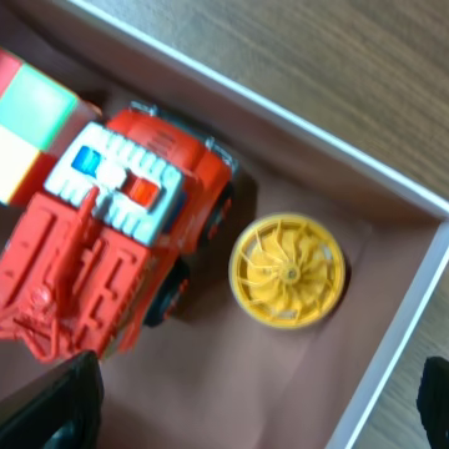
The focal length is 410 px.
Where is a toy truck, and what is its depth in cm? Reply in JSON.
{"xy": [90, 281], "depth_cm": 12.6}
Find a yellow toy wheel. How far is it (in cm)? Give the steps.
Position in the image: (287, 257)
Opposite edges: (230, 271), (344, 271)
Size in the image = 344 − 230 = 114 px
Actual size ≈ 5.0 cm
Distance from the camera = focal length × actual size / size in the image = 410 × 5.0 / 114 = 18.0 cm
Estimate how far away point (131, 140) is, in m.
0.134
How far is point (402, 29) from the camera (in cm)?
20.7
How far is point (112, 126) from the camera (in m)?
0.143
